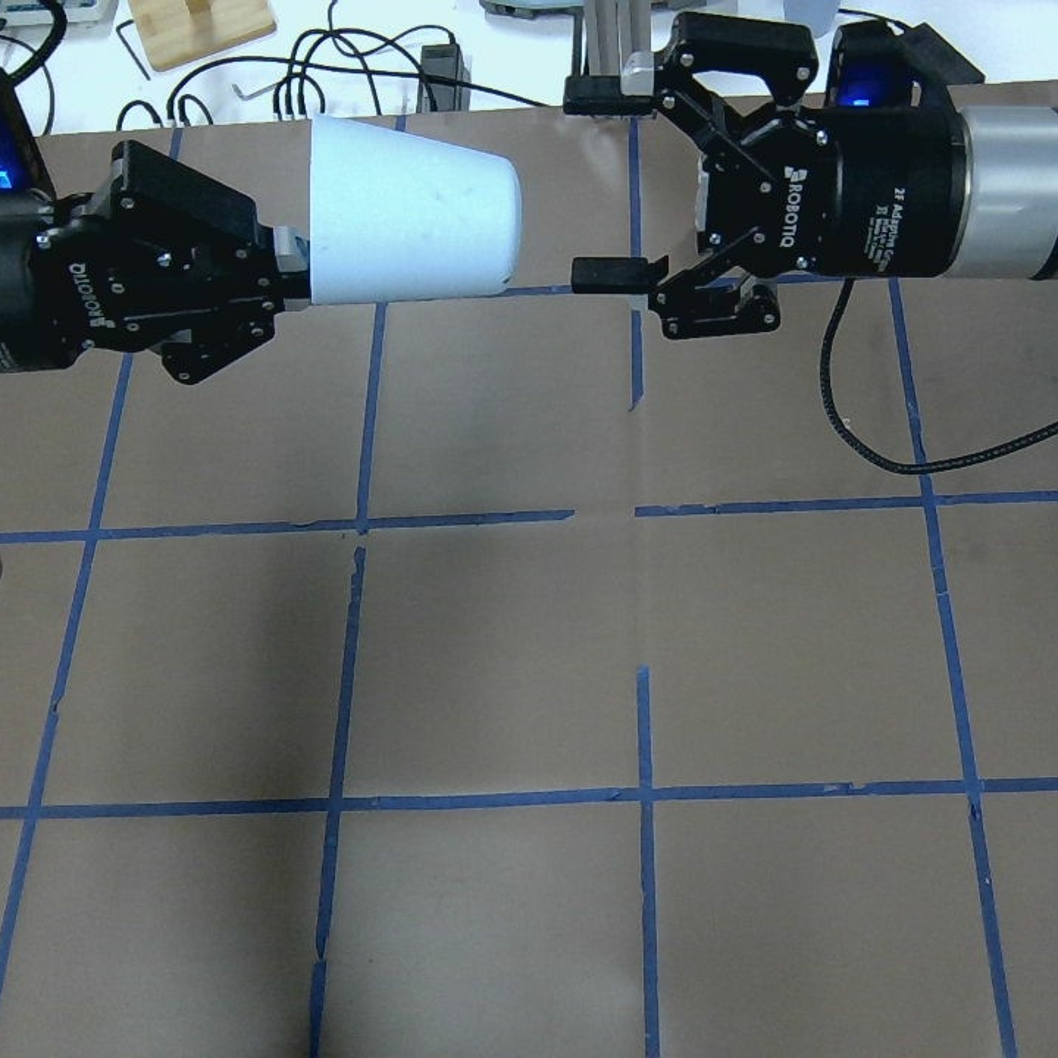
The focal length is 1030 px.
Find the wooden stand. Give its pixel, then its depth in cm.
(171, 33), 126.0 cm
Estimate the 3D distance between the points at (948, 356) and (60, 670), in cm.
81.8
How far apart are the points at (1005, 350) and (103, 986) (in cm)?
89.9
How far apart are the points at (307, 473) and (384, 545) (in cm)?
10.2
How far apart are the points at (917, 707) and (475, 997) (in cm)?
39.5
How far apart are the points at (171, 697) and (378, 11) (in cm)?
90.3
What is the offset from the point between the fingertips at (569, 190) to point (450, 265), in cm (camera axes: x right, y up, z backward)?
-4.8, -4.5, 4.2
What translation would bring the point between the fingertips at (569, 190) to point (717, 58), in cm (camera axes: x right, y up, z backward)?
6.3, 3.4, 5.9
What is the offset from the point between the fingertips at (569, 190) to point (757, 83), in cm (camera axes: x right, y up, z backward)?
7.9, 2.6, 5.3
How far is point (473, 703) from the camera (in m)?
0.824
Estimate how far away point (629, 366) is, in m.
0.945
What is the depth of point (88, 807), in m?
0.804
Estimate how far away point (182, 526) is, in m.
0.902
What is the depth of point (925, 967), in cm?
72.4
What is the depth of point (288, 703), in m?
0.832
